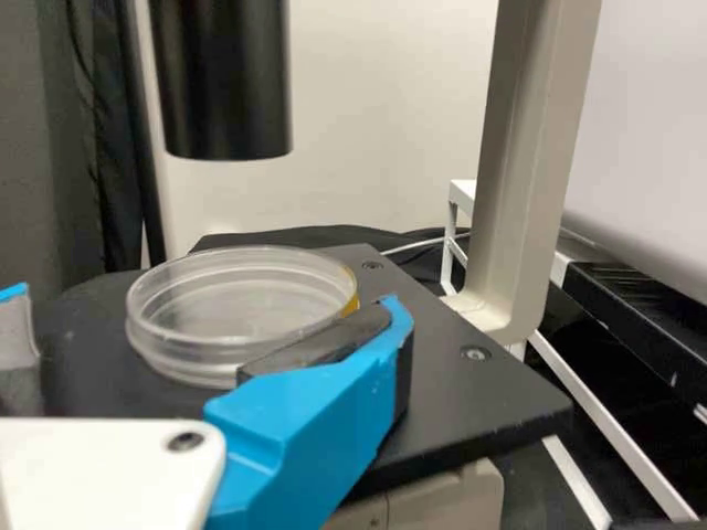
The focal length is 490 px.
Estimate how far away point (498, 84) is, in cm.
22.1
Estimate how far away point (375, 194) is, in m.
0.89
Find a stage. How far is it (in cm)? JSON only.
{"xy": [476, 409], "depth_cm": 15.3}
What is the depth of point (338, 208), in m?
0.89
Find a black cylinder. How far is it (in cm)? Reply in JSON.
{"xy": [221, 78], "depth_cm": 14.4}
